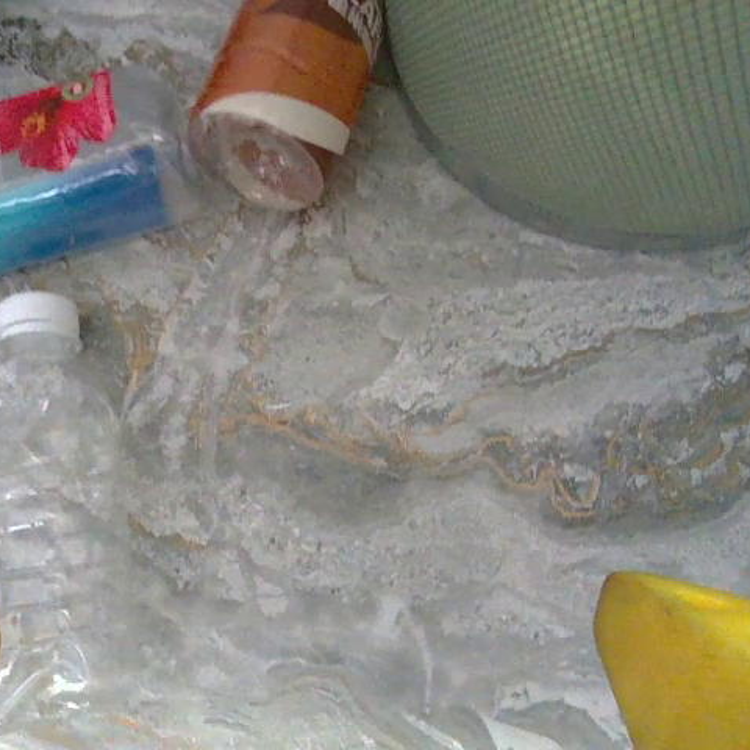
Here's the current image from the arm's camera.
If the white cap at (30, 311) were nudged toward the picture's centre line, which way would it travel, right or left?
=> right
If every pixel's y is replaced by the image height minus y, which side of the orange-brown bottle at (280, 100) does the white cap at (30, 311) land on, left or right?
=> left
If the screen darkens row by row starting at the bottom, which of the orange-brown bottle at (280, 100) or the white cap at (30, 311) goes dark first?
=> the white cap
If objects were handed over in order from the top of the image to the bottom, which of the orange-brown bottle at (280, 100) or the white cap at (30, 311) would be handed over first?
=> the orange-brown bottle
